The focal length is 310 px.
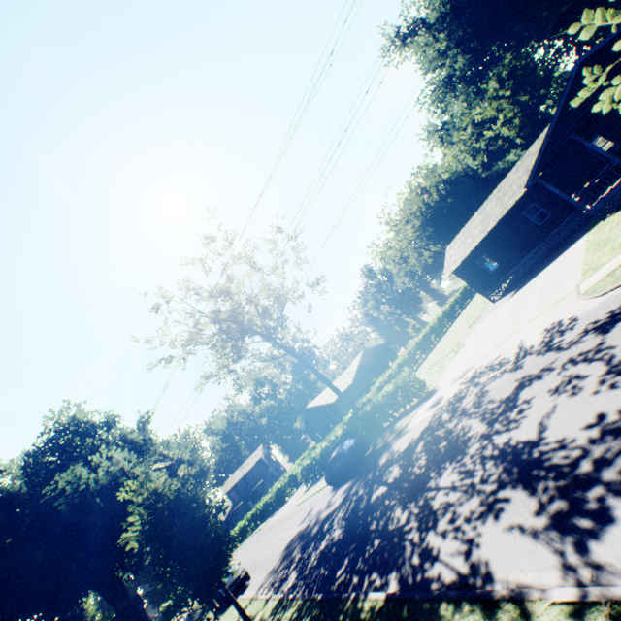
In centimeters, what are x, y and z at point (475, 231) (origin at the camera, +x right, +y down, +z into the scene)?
(1464, -700, 2748)

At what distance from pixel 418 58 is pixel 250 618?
5404 centimetres

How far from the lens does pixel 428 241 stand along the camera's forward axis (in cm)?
5222

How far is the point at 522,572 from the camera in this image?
4609mm

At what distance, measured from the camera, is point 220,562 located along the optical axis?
1216cm

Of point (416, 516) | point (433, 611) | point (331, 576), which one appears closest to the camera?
point (433, 611)

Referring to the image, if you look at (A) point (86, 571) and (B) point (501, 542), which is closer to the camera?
(B) point (501, 542)

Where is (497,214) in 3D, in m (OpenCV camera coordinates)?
(14.91, -7.63, 24.78)

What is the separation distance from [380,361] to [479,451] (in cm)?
3972

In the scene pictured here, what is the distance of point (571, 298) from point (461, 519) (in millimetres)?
9784

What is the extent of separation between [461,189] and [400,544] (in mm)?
49713

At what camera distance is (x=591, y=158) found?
2044cm

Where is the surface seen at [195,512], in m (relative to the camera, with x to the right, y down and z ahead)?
(-4.77, 8.40, 12.89)

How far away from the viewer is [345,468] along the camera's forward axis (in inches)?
800

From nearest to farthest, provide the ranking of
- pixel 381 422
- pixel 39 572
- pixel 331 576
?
1. pixel 331 576
2. pixel 381 422
3. pixel 39 572

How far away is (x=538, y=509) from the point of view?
5.29 metres

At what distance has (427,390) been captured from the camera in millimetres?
20688

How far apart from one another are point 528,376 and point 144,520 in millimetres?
15894

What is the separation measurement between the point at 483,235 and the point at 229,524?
7001cm

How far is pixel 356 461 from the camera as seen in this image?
19.6m

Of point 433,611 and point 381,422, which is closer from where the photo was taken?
point 433,611

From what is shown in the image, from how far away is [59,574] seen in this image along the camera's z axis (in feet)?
89.5

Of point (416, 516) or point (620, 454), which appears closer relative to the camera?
point (620, 454)
